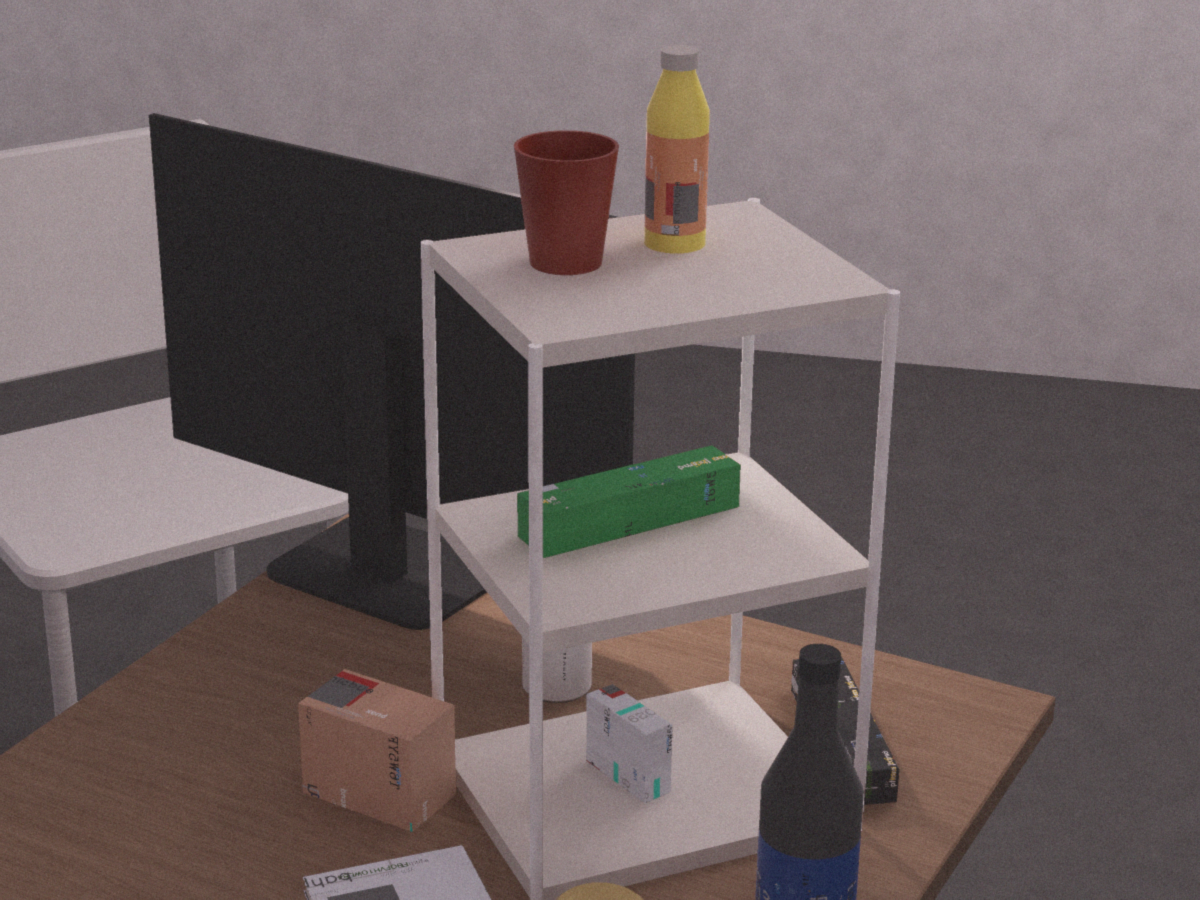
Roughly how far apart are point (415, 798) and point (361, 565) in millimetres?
458

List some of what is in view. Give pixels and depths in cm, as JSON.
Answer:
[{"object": "cup", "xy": [566, 198], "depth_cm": 171.4}]

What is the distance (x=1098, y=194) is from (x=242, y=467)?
200.2 cm

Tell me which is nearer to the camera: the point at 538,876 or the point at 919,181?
the point at 538,876

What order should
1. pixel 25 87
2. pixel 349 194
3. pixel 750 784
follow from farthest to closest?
pixel 25 87, pixel 349 194, pixel 750 784

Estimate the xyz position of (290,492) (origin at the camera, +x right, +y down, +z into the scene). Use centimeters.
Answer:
(-39.5, 5.4, 285.7)

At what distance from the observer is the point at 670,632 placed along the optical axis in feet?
7.35

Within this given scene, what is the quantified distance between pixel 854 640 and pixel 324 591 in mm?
1352

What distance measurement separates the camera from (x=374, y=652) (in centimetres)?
219.8

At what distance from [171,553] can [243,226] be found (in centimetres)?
59.3

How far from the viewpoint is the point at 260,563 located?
144.22 inches

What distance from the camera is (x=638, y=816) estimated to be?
6.280ft

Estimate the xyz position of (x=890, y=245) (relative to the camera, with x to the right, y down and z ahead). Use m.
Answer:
(0.568, -0.400, 4.372)

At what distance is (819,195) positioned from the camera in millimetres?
4361

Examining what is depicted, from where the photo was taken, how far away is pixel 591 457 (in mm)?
2133

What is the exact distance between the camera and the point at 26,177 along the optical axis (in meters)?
2.88

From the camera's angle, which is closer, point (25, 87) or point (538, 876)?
point (538, 876)

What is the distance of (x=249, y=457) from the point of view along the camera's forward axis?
2401 mm
